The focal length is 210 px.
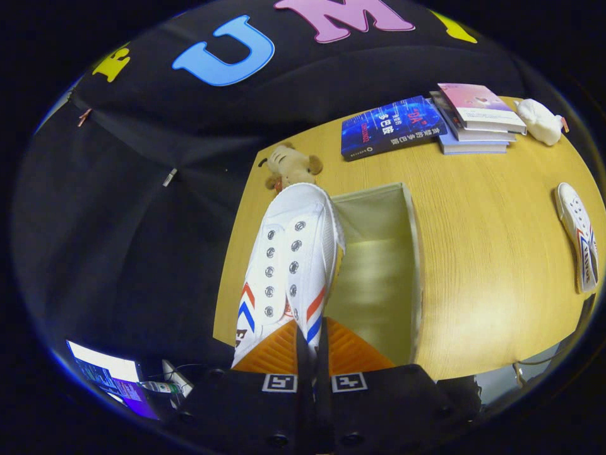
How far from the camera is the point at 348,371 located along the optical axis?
7.1 cm

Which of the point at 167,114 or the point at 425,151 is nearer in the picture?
the point at 425,151

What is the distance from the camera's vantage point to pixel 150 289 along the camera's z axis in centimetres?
63.8

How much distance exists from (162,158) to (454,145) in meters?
1.125

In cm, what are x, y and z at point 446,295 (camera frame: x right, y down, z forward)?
(22.4, 12.0, 25.1)

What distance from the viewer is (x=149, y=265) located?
2.203 ft

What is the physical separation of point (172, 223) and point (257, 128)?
60.4 cm

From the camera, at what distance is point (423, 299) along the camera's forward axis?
0.270 meters

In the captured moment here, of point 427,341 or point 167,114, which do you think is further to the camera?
point 167,114

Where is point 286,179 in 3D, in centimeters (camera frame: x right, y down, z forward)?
(-4.3, -14.3, 52.9)

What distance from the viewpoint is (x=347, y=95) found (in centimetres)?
57.9

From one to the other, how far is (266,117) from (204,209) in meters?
0.578

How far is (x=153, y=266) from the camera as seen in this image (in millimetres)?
684

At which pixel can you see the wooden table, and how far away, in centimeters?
(485, 253), 23.7 centimeters

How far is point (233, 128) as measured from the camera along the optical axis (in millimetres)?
768

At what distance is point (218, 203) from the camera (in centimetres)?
103.3

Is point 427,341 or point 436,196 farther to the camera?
point 436,196

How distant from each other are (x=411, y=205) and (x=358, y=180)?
0.950 feet
